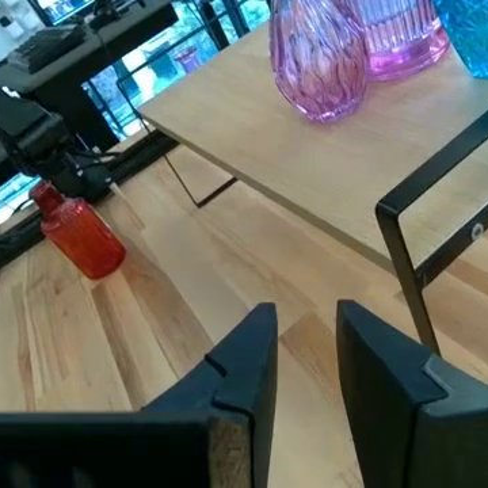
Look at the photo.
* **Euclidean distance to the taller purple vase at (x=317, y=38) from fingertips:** 194 mm
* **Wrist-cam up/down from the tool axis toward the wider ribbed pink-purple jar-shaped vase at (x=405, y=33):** up
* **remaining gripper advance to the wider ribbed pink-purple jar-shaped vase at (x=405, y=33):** 203 mm
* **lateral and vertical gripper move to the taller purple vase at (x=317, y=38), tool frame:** right 19 mm, up 78 mm
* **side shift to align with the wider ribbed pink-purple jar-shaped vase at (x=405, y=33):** right 76 mm
